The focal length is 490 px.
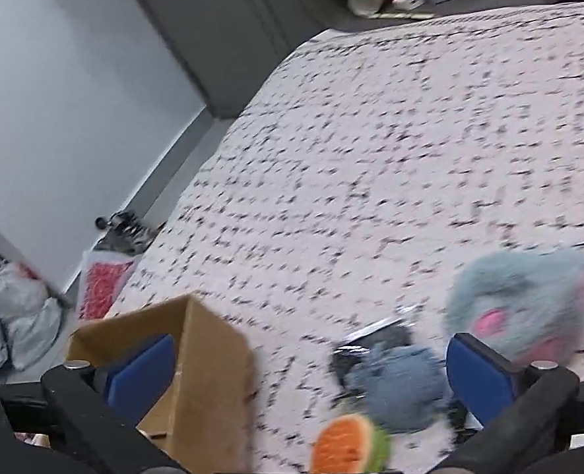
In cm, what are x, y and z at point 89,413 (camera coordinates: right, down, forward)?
(-3.4, 2.9, 7.4)

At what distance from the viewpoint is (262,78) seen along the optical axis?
1.636m

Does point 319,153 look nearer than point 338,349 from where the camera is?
No

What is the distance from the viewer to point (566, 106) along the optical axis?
1.403ft

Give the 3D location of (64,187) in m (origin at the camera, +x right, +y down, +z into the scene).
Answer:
(-0.712, -0.150, 1.426)

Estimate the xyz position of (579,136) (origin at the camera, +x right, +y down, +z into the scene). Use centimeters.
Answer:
(26.5, -9.2, 39.4)

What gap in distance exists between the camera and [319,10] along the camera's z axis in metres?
0.871

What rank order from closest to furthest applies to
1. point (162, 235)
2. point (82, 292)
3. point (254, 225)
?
point (254, 225) → point (162, 235) → point (82, 292)

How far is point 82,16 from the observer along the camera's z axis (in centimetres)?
139.9

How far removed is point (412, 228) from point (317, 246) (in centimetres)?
9.6

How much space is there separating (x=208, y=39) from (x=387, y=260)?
1.410m

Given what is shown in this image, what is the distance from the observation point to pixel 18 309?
1.339 m

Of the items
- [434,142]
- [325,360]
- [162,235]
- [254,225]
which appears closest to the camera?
[325,360]

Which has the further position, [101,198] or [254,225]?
[101,198]

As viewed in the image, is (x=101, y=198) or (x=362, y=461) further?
(x=101, y=198)

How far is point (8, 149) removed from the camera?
126.5 centimetres

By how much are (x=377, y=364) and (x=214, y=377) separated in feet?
0.413

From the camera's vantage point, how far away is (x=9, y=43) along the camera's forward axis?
1.216 meters

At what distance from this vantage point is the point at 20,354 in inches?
53.71

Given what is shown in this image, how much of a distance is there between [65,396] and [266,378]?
349 millimetres

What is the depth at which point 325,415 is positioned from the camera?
1.175ft

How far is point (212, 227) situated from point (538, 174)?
1.215 ft

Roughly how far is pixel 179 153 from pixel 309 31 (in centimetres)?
67.1
